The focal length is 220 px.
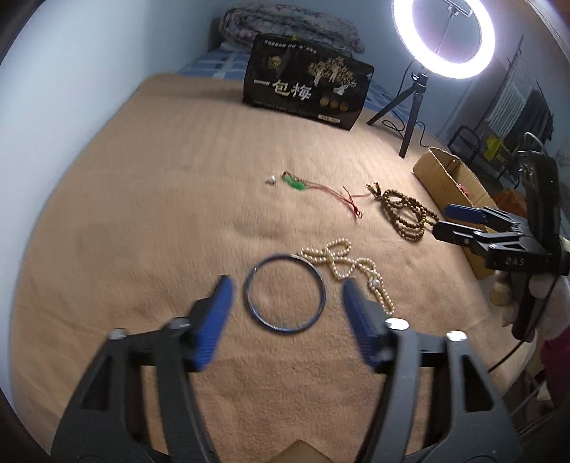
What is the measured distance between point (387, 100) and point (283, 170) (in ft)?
3.024

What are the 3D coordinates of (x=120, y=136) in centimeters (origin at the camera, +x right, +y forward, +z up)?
(-24.9, 24.2, 13.3)

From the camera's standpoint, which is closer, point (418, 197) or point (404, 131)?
point (418, 197)

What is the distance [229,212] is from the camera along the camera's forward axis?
0.214 meters

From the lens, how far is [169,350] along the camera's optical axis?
0.057 metres

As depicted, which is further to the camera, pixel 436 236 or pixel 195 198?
pixel 195 198

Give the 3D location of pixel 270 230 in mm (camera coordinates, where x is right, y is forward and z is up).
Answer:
(-15, 214, -5)

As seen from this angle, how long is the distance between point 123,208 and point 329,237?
219mm

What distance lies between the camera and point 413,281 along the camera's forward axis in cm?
21.6

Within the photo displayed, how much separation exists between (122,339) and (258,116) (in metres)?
0.379

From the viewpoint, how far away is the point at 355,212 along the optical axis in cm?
25.9

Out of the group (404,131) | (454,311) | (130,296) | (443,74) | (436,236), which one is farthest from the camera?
(404,131)

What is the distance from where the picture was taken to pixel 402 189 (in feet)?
1.072

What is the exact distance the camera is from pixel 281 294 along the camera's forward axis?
0.581ft

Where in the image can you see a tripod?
(443, 36)

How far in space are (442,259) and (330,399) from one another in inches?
9.40

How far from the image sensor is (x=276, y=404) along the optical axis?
4.78 inches

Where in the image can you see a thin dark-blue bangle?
(285,293)

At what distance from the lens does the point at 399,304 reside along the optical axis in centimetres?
19.6
